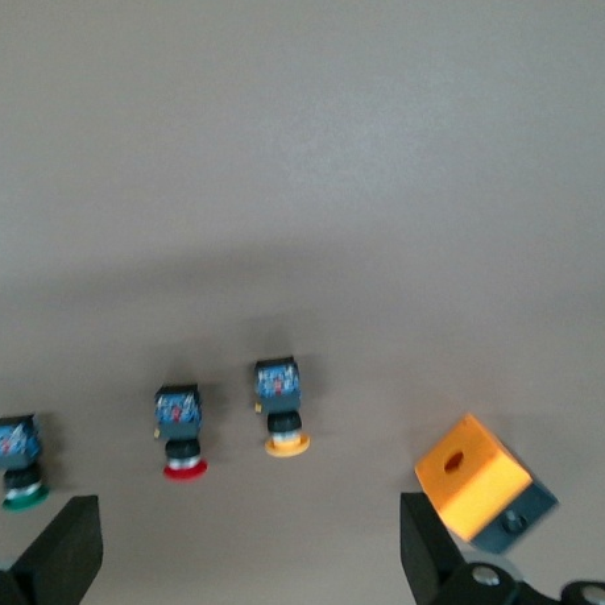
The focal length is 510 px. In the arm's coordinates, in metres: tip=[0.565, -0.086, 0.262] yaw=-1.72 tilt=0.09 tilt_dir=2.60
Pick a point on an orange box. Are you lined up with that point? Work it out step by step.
Orange box: pixel (479, 480)
Spot straight below the gripper: (279, 322)
Gap right in the image: about 0.153 m
Gap up in the image: about -0.107 m
Image right, in the arm's axes = (cos(yaw), sin(yaw)) = (cos(-1.72), sin(-1.72)) = (-0.149, -0.989)
Image up, in the arm's axes = (-sin(yaw), cos(yaw)) = (0.989, -0.149)
Move = gap right * image right + gap up * image up = 0.153 * (-0.149, -0.989) + (-0.107) * (0.989, -0.149) = (-0.129, -0.135) m
Goal = tip + move = (0.565, -0.086) + (-0.129, -0.135) = (0.436, -0.221) m
Distance to move = sqrt((-0.129)^2 + (-0.135)^2) = 0.187 m
Lined up (within 0.02 m)? 0.187 >= 0.02, so no
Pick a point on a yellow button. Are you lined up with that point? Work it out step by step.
Yellow button: pixel (281, 401)
Spot straight below the gripper: (279, 322)
Gap right in the image: about 0.002 m
Gap up in the image: about -0.061 m
Image right, in the arm's axes = (cos(yaw), sin(yaw)) = (cos(-1.72), sin(-1.72)) = (-0.149, -0.989)
Image up, in the arm's axes = (-sin(yaw), cos(yaw)) = (0.989, -0.149)
Move = gap right * image right + gap up * image up = 0.002 * (-0.149, -0.989) + (-0.061) * (0.989, -0.149) = (-0.061, 0.007) m
Goal = tip + move = (0.565, -0.086) + (-0.061, 0.007) = (0.504, -0.079) m
Distance to move = sqrt((-0.061)^2 + 0.007^2) = 0.061 m
Lined up (within 0.02 m)? 0.061 >= 0.02, so no
